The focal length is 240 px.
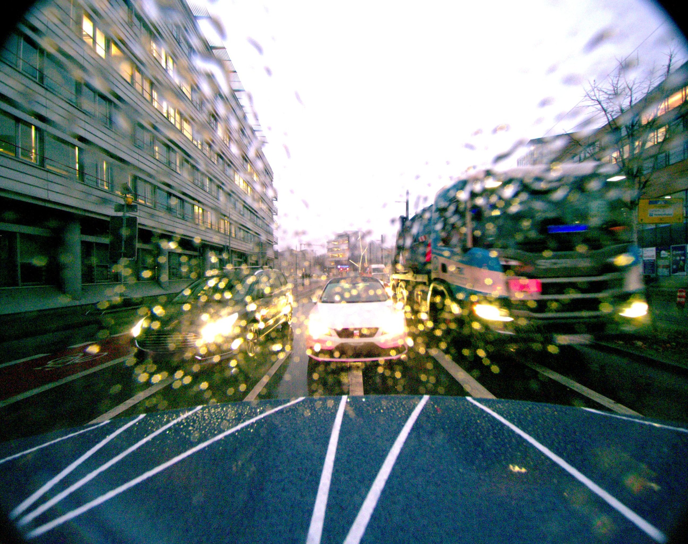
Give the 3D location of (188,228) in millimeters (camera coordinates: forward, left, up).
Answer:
(18967, 12316, 3624)

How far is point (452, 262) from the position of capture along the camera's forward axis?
420 cm

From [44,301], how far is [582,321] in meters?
17.2

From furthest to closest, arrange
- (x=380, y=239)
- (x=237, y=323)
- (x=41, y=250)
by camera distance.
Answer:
(x=380, y=239) → (x=41, y=250) → (x=237, y=323)

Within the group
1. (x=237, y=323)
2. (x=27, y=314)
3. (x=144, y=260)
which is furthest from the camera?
(x=144, y=260)

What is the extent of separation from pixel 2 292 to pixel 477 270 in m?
15.8

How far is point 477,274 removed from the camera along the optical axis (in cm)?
360

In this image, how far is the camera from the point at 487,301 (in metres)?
3.54

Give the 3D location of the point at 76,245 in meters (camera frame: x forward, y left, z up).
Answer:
(11.02, 12.28, 1.34)

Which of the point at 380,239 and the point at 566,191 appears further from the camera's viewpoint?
the point at 380,239

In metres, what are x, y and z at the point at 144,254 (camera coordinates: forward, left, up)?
(16.40, 13.65, 1.35)

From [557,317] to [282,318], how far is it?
572 centimetres

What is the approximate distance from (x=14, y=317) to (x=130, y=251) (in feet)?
13.3

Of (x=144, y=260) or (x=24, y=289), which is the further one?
(x=144, y=260)

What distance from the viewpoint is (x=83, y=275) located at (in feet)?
39.9

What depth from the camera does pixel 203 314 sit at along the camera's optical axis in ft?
13.8

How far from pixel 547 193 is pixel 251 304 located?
549 centimetres

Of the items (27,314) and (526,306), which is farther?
(27,314)

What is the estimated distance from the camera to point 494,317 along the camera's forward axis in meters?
3.58

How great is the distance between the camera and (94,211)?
37.7 ft

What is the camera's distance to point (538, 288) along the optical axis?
11.5 feet

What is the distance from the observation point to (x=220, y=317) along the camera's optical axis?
421 centimetres

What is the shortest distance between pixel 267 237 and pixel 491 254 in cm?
4300
